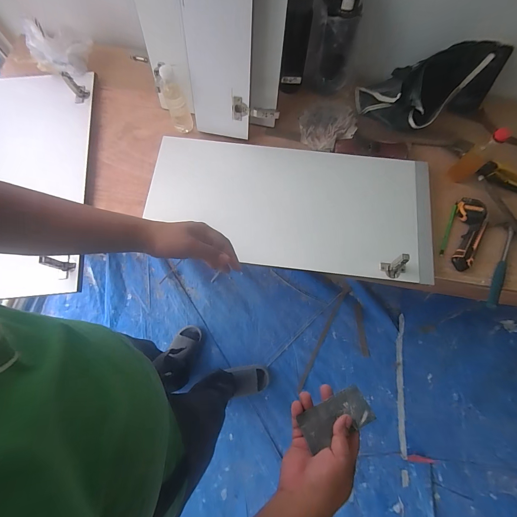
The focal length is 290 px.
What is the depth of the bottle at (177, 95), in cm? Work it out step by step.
Edges: (162, 64), (187, 133)
Real size parallel to the image plane ≈ 19.5 cm
Size in pixels = √((187 − 162)² + (133 − 64)²) = 73 px
Depth = focal length × real size / size in pixels = 290 × 19.5 / 73 = 77.5 cm
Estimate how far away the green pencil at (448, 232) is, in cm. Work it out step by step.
Edges: (456, 203), (440, 255)
Real size parallel to the image plane ≈ 14.6 cm
Size in pixels = √((456 − 440)² + (255 − 203)²) = 54 px
Depth = focal length × real size / size in pixels = 290 × 14.6 / 54 = 78.4 cm
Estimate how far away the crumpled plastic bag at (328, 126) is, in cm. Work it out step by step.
Edges: (299, 126), (357, 127)
Real size parallel to the image plane ≈ 16.7 cm
Size in pixels = √((357 − 299)² + (127 − 126)²) = 58 px
Depth = focal length × real size / size in pixels = 290 × 16.7 / 58 = 83.5 cm
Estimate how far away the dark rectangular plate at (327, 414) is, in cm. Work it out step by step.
Edges: (303, 436), (366, 401)
Real size parallel to the image plane ≈ 10.2 cm
Size in pixels = √((366 − 303)² + (436 − 401)²) = 72 px
Depth = focal length × real size / size in pixels = 290 × 10.2 / 72 = 41.1 cm
